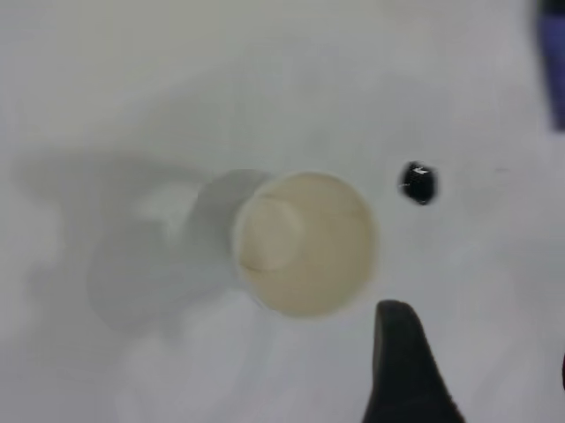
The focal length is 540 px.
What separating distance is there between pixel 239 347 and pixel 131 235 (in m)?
0.124

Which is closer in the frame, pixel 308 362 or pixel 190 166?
pixel 190 166

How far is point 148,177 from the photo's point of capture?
0.413 m

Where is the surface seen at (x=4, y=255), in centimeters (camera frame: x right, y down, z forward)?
(-20.2, 2.7, 38.9)

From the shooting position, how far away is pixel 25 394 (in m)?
0.395

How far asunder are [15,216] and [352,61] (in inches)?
11.31

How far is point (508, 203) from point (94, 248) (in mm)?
359

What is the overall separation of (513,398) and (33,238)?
1.415ft

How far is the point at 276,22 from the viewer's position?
1.428 feet

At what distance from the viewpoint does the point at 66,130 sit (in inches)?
15.58

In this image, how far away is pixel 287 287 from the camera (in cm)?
37.9

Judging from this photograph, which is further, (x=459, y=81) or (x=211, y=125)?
(x=459, y=81)

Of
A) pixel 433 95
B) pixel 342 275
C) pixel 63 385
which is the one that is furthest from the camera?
pixel 433 95

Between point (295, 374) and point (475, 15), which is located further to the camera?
point (475, 15)

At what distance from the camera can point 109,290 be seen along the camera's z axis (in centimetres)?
40.8

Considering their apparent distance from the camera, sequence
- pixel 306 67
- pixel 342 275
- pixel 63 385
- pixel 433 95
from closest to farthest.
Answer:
pixel 342 275
pixel 63 385
pixel 306 67
pixel 433 95

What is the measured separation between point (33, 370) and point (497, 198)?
0.408 meters

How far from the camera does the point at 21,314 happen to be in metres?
0.393

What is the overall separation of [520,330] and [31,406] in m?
0.415

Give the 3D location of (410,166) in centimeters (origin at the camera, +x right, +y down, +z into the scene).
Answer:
(10.5, -4.5, 47.0)

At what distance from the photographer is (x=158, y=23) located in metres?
0.410

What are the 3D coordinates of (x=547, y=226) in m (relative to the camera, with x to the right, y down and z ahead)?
(0.241, 0.008, 0.508)

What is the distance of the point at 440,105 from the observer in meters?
0.475
